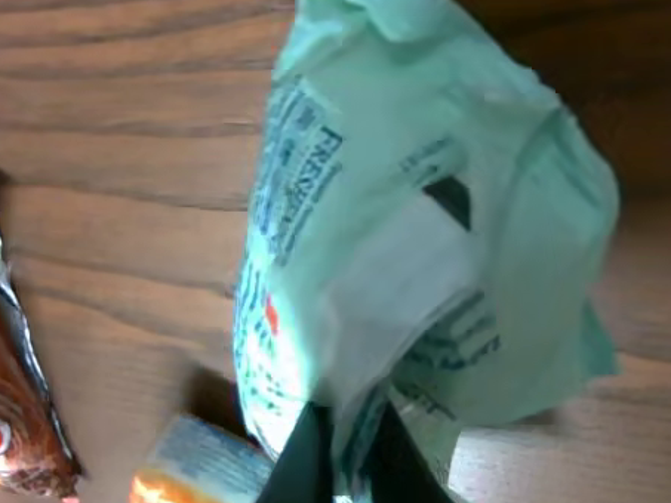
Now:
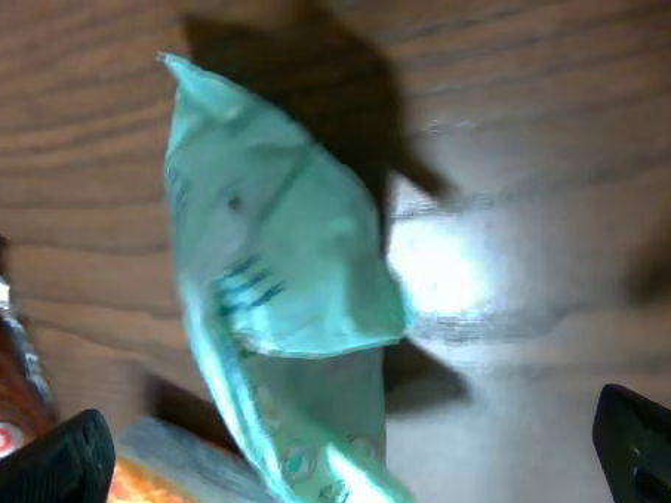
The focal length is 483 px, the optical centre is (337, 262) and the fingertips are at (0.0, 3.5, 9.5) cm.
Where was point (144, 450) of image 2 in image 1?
[192, 465]
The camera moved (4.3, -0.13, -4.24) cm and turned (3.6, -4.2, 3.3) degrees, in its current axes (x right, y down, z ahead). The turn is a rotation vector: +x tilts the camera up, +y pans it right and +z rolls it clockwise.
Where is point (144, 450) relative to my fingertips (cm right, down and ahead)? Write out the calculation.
In image 1: (192, 465)
Lens distortion: small
With the camera's turn undone = (192, 465) rotated by (-3.6, 4.2, -3.3) degrees = (239, 505)
Disparity in x = 239 - 144 = 95 px
Pixels from centre = 239 - 337 = -98 px
Depth = (focal length * move right - pixels from centre * move ahead) / disparity = (483 * 4.3 - (-98) * (-4.24)) / 95 = (2076.9 - 415.52) / 95 = 1661.38 / 95 = 17.5 cm
Right of the camera = (x - centre x) * depth / focal length = (144 - 337) * 17.5 / 483 = -7.0 cm
Down from the camera = (y - centre y) * depth / focal length = (450 - 262) * 17.5 / 483 = 6.8 cm
From the fingertips = (right, down, depth) - fingertips = (-7.0, 6.8, 17.5) - (0.0, 3.5, 9.5) = (-7.0, 3.3, 8.0) cm
If I closed now, would that point be between the fingertips? no
